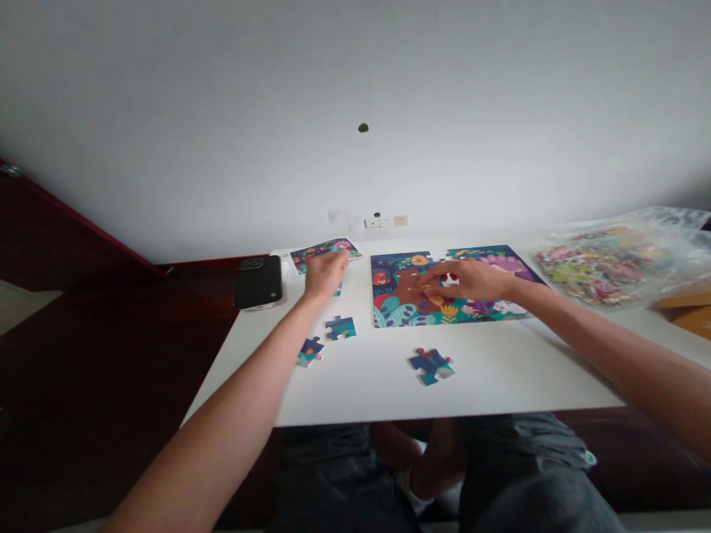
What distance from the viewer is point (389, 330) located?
36.0 centimetres

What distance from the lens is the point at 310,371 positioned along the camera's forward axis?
0.331 meters

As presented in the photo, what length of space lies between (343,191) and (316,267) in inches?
43.27

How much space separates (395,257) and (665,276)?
42.0 centimetres

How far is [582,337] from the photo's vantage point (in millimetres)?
256

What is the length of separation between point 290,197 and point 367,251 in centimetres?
65.5

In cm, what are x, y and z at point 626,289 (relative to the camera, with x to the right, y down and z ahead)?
(42.6, 4.8, 33.0)

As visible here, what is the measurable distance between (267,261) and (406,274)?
0.993 ft

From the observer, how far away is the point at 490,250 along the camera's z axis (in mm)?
482

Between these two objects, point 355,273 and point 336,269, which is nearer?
point 336,269

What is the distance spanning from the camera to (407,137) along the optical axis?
114.4 cm

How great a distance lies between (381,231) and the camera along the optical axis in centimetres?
143.6

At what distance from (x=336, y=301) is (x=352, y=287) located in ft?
0.163

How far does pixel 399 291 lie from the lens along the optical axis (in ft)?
1.401

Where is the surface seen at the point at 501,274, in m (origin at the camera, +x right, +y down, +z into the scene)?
(0.209, 0.014, 0.313)

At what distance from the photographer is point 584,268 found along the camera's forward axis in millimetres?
370

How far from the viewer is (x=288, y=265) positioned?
1.770 ft

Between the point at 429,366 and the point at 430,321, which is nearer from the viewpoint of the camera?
the point at 429,366

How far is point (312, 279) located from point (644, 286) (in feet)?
1.655

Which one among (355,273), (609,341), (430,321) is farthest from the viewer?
(355,273)

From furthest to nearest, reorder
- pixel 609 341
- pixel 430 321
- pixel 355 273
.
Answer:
pixel 355 273 → pixel 430 321 → pixel 609 341

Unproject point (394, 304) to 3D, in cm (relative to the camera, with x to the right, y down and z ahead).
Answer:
(7.0, 8.8, 40.2)
